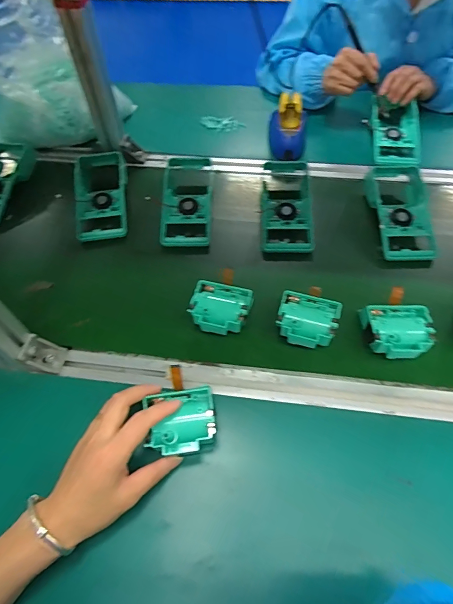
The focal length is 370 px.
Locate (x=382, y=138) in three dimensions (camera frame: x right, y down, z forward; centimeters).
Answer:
(30.6, -31.9, 72.3)

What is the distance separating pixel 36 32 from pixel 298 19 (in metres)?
0.574

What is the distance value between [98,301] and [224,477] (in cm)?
30.0

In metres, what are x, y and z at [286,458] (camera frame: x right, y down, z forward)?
(0.067, 0.177, 0.418)

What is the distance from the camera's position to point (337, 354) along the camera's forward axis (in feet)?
1.667

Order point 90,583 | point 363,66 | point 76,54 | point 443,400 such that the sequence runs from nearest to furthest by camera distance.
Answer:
point 90,583 → point 443,400 → point 76,54 → point 363,66

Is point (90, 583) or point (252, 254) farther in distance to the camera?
point (252, 254)

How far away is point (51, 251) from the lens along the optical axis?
753 mm

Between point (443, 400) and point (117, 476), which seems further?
point (443, 400)

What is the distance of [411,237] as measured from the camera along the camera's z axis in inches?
24.34

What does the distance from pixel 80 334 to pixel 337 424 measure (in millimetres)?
361

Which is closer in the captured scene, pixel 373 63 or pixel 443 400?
pixel 443 400

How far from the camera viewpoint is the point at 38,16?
0.586 m

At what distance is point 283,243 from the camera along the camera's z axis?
58.8cm

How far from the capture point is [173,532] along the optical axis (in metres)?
0.378

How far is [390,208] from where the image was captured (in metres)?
0.610

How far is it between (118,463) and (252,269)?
38.4cm

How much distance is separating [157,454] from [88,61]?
58.8 cm

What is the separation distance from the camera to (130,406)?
0.387m

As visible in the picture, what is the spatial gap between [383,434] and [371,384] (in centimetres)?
6.0

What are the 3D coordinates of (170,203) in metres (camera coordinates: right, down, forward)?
(-0.095, -0.167, 0.624)

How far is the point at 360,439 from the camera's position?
1.393 ft

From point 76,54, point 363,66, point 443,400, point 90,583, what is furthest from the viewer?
point 363,66
